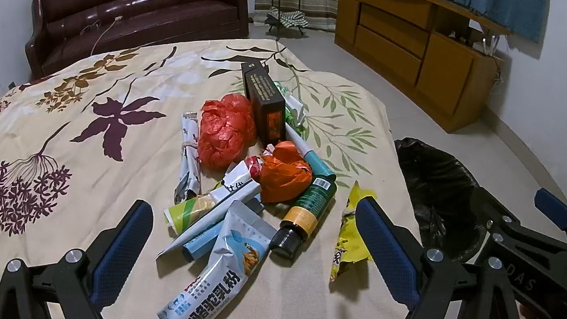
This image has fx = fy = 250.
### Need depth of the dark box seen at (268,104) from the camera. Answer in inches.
8.4

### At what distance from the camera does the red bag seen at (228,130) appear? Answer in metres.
0.211

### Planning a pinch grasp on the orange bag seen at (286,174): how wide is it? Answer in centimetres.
4.0

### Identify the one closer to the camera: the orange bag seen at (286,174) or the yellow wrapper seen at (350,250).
yellow wrapper

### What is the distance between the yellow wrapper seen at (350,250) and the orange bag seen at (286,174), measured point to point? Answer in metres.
0.069

